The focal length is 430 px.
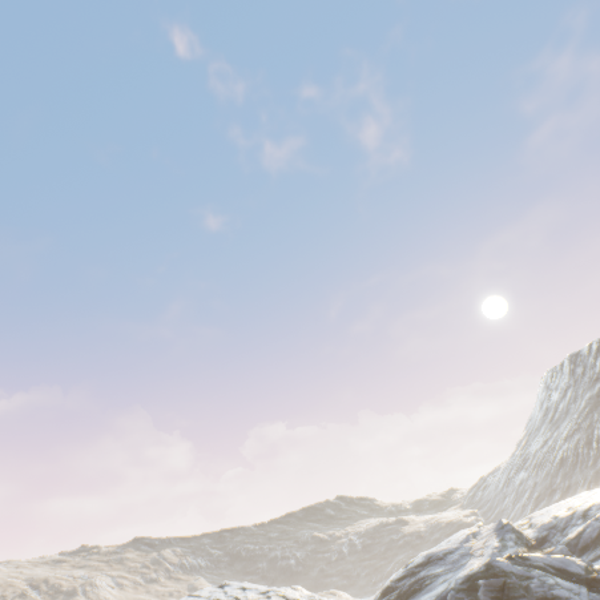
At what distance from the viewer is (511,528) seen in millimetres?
29091

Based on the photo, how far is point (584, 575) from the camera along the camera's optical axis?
68.1 ft

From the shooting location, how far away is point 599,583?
67.2ft

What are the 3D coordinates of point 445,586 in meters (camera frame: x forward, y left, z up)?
(25.36, -9.24, -18.58)

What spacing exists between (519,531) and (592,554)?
4.59 m

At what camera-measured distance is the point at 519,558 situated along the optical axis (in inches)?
889

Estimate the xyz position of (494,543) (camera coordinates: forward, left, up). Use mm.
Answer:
(26880, -12907, -16545)

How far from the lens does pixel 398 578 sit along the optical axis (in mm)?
30484

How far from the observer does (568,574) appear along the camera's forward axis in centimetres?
2112

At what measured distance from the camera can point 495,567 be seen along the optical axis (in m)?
22.1

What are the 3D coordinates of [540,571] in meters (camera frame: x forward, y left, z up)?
(21.29, -12.75, -14.65)

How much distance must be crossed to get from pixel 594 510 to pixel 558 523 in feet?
8.70

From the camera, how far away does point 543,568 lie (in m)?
21.5

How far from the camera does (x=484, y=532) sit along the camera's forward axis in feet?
97.6

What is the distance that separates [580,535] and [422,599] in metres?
12.2
